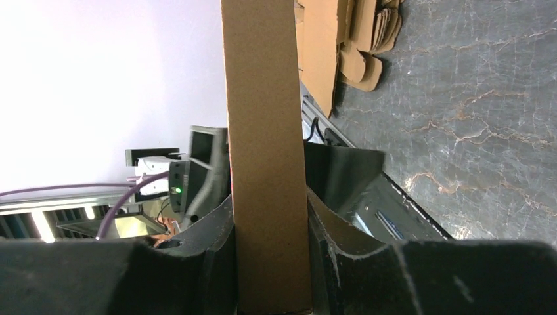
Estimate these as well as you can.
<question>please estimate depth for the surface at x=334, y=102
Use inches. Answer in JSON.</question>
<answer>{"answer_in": 25.0}</answer>
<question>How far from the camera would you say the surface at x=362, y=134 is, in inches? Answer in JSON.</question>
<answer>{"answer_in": 20.6}</answer>
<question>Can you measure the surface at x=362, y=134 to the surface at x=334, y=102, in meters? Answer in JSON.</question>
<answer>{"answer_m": 0.143}</answer>
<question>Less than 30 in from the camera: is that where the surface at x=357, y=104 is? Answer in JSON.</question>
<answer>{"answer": true}</answer>
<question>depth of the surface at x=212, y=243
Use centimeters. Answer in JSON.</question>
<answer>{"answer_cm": 7.7}</answer>
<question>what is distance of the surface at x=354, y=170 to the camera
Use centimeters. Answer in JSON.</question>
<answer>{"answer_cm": 18.7}</answer>
